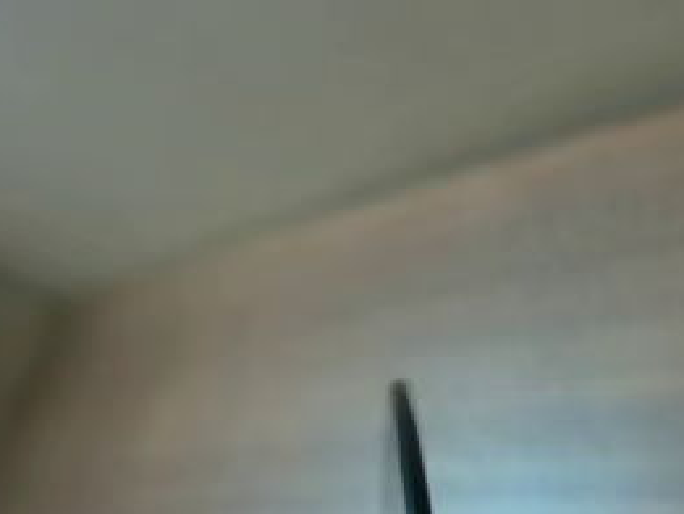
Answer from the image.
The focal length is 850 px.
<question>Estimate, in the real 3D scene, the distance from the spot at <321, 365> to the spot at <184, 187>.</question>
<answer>0.222 m</answer>
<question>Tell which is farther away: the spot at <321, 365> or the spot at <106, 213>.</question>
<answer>the spot at <106, 213></answer>
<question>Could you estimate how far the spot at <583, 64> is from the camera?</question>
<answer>0.488 m</answer>
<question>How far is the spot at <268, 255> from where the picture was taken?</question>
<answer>0.728 m</answer>
